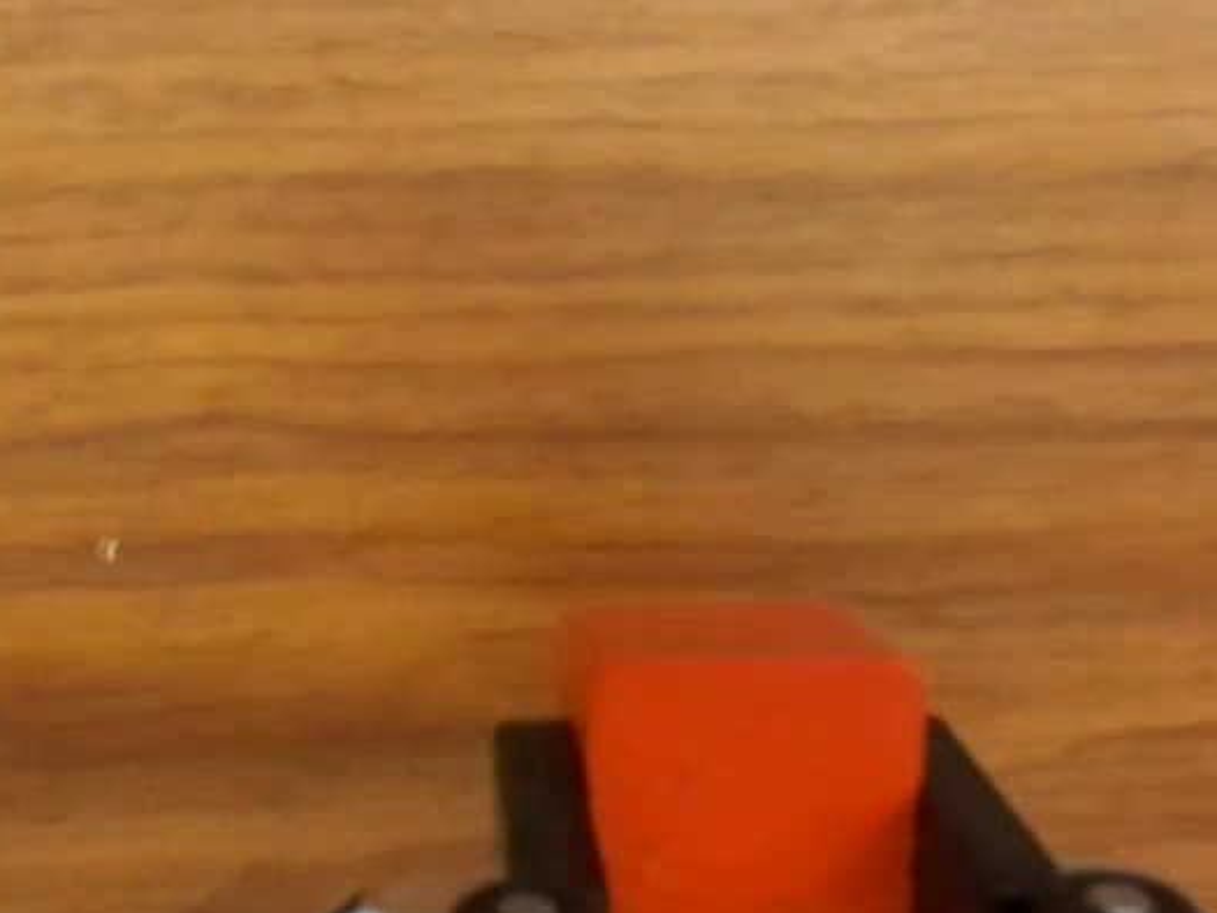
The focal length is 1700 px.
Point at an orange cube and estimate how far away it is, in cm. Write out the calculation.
Position in the image: (752, 812)
Endpoints: (587, 790), (921, 790)
Apparent size = 921 − 587 = 334 px
Actual size ≈ 3.0 cm
Distance from the camera = focal length × actual size ÷ apparent size = 1700 × 3.0 ÷ 334 = 15.3 cm
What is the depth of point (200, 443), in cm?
19.5
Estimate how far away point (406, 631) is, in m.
0.201
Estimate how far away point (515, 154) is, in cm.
18.8
